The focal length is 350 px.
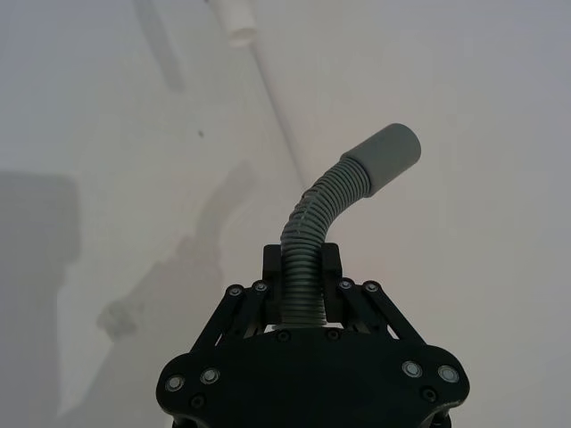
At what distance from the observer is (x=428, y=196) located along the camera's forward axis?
0.413 m

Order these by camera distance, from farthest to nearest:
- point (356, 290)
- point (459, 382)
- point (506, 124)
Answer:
point (506, 124)
point (356, 290)
point (459, 382)

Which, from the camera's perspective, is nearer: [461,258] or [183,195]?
[183,195]

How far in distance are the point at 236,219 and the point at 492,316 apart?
313 mm

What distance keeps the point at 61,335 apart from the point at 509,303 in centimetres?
42.2

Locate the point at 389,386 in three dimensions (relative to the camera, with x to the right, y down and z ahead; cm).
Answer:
(2.9, 4.9, 9.9)

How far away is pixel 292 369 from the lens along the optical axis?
0.101 metres

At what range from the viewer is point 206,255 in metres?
0.271

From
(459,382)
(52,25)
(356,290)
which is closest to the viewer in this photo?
(459,382)

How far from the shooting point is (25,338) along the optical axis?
0.567ft

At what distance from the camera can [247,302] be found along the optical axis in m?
0.148

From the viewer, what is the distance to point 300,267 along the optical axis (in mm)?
166

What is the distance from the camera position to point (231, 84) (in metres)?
0.368

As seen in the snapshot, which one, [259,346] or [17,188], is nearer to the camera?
[259,346]

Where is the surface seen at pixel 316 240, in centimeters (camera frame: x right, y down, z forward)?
(1.4, 1.3, 17.1)

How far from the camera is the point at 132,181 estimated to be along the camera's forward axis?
0.248 meters

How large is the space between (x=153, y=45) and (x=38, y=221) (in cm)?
19.3

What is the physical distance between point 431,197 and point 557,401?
0.263 m

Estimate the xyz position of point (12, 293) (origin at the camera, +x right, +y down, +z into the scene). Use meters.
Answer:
(-0.139, 0.040, 0.175)

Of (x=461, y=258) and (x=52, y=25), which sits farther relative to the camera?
(x=461, y=258)

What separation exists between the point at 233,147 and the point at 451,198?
254mm

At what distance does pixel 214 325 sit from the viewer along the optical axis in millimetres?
137

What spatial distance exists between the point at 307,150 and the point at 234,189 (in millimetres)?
148
